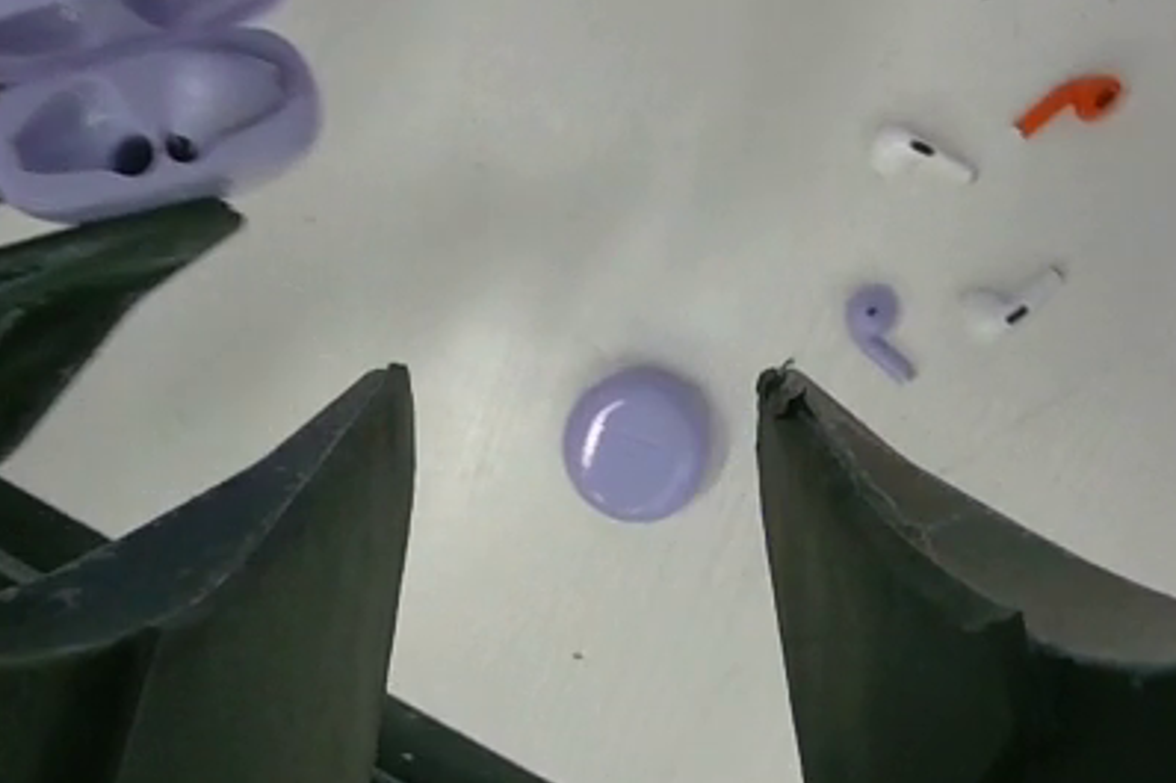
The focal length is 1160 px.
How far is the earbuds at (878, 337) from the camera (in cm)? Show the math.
True size ~ 2.9 cm
Endpoints: (865, 284), (887, 373)
Size in the image = sqrt((887 - 865)**2 + (373 - 284)**2) = 92 px
Depth = focal length * true size / size in the image = 1160 * 2.9 / 92 = 36.6 cm
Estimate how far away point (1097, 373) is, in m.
0.358
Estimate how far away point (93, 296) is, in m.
0.183
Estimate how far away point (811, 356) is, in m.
0.378
